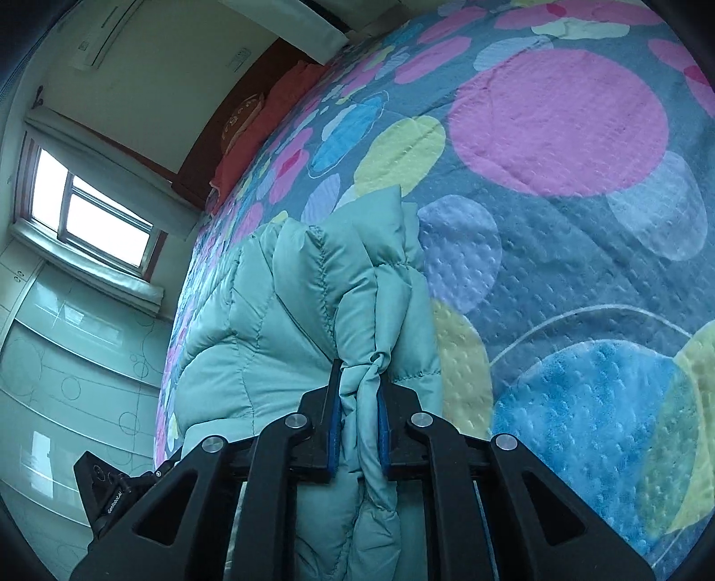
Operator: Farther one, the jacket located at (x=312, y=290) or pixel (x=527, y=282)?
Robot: The jacket located at (x=312, y=290).
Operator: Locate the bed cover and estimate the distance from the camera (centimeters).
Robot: (x=559, y=223), 8.9 centimetres
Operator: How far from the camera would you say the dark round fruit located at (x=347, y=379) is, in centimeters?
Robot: Dark round fruit not found.
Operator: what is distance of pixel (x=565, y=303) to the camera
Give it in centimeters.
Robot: About 8.0 centimetres.
